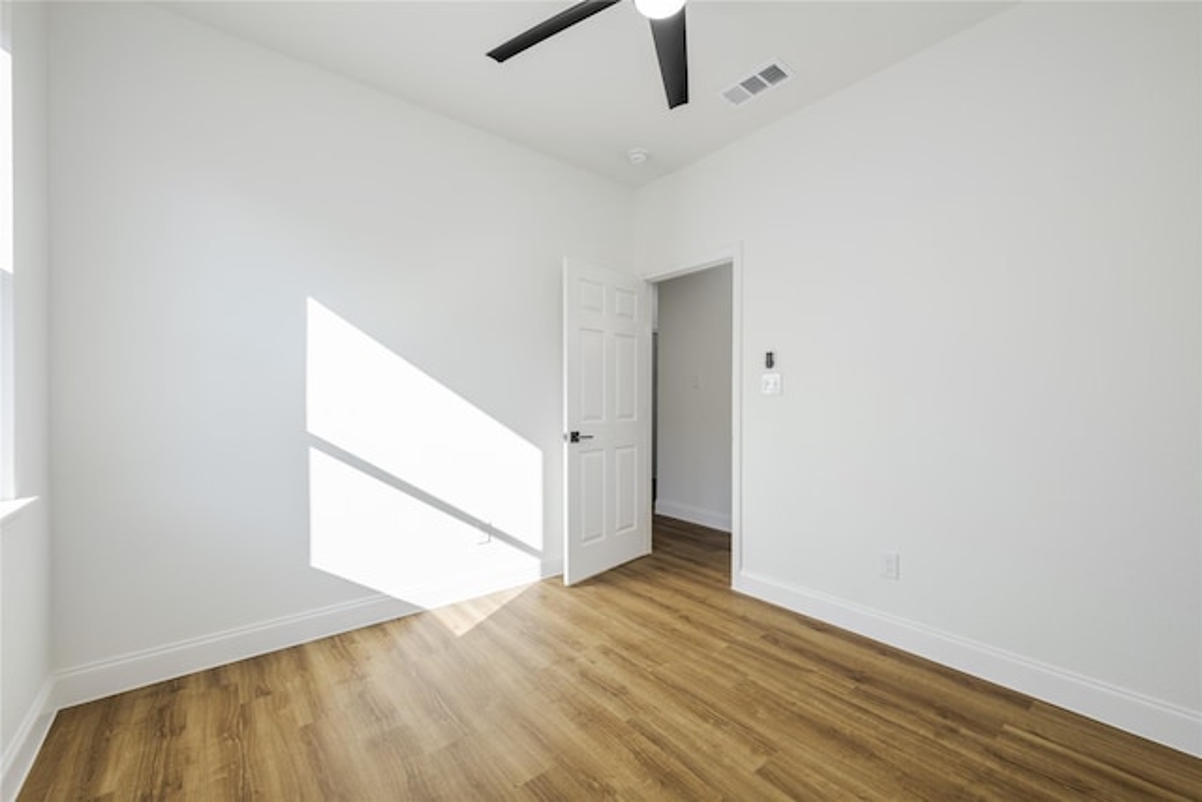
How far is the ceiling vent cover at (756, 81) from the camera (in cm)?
256.0
